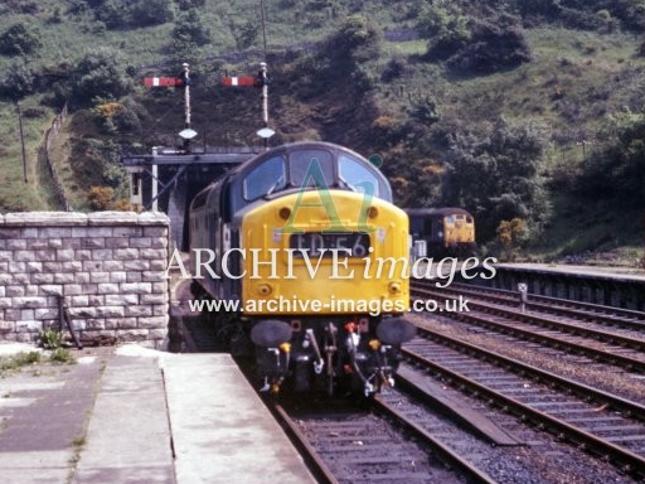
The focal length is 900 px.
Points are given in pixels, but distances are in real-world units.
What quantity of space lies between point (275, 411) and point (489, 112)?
52.6 m

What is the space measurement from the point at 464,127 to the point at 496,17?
23.9 m

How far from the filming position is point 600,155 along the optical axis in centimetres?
4538

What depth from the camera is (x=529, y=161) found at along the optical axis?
1770 inches

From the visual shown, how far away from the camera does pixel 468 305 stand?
959 inches

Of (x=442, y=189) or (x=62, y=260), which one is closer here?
(x=62, y=260)

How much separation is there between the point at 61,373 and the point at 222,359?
2.04 metres

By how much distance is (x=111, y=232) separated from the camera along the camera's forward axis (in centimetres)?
1365

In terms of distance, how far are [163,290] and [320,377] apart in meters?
4.25

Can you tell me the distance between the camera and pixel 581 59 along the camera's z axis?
66053mm

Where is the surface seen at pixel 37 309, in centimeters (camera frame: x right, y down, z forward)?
(-422, 100, 1331)

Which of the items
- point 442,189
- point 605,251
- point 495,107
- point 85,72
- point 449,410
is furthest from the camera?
point 85,72

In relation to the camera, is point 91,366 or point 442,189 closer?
point 91,366

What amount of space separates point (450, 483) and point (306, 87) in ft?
227

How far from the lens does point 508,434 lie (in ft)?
30.5

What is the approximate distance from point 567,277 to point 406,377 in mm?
17260

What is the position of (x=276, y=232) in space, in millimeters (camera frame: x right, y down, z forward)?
(-532, -109, 10386)

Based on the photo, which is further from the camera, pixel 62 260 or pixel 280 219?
pixel 62 260

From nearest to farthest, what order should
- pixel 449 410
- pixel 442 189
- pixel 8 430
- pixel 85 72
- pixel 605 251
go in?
pixel 8 430, pixel 449 410, pixel 605 251, pixel 442 189, pixel 85 72

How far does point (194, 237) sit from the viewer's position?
16732 mm

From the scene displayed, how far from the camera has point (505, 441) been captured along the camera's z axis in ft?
29.3

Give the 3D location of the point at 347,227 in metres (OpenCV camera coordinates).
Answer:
(0.29, -0.17, 10.53)

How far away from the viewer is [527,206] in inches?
1752
